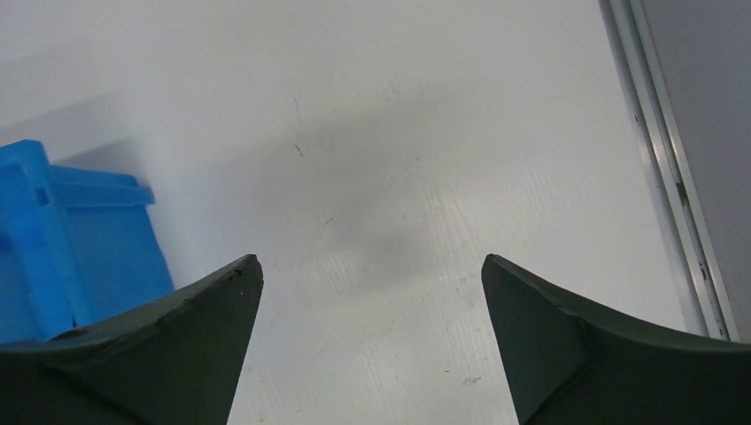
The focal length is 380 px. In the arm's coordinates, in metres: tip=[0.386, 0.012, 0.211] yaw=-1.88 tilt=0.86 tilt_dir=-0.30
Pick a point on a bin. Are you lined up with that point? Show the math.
Bin: at (71, 239)
Going straight down, the gripper lands at: (378, 230)
Gap right in the picture ≈ -0.194 m
Gap up in the picture ≈ 0.001 m
Picture right, in the arm's axes = (cos(yaw), sin(yaw)) = (cos(-1.88), sin(-1.88)) = (-0.304, -0.953)
Picture up, in the arm's axes = (-sin(yaw), cos(yaw)) = (0.953, -0.304)
Move = gap right × picture right + gap up × picture up = -0.194 × (-0.304, -0.953) + 0.001 × (0.953, -0.304) = (0.060, 0.185) m
Goal = tip + move = (0.386, 0.012) + (0.060, 0.185) = (0.446, 0.197) m
Length of the move = √(0.060² + 0.185²) = 0.194 m
Lined up (within 0.02 m)? 0.194 ≥ 0.02, so no
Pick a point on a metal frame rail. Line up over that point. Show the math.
Metal frame rail: at (673, 177)
Going straight down, the gripper lands at: (378, 230)
Gap right in the picture ≈ 0.272 m
Gap up in the picture ≈ 0.048 m
Picture right, in the arm's axes = (cos(yaw), sin(yaw)) = (cos(-1.88), sin(-1.88)) = (-0.304, -0.953)
Picture up, in the arm's axes = (-sin(yaw), cos(yaw)) = (0.953, -0.304)
Move = gap right × picture right + gap up × picture up = 0.272 × (-0.304, -0.953) + 0.048 × (0.953, -0.304) = (-0.037, -0.274) m
Goal = tip + move = (0.386, 0.012) + (-0.037, -0.274) = (0.349, -0.262) m
Length of the move = √((-0.037)² + (-0.274)²) = 0.276 m
Lined up to begin with (within 0.02 m)? 0.276 ≥ 0.02, so no
